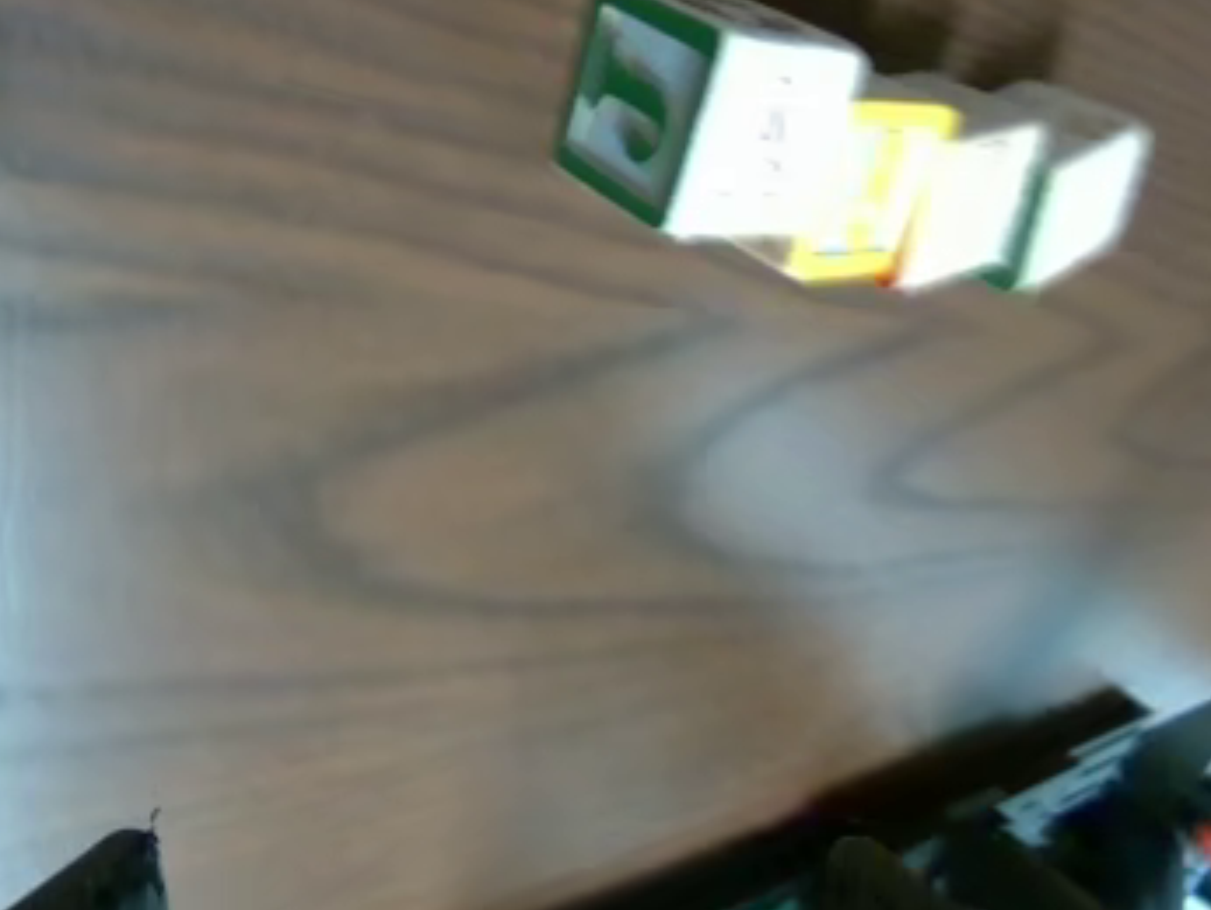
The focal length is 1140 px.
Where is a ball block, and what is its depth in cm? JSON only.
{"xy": [705, 124], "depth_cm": 15.8}
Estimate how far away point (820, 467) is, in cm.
29.4
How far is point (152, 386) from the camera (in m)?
0.167
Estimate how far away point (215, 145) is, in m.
0.152
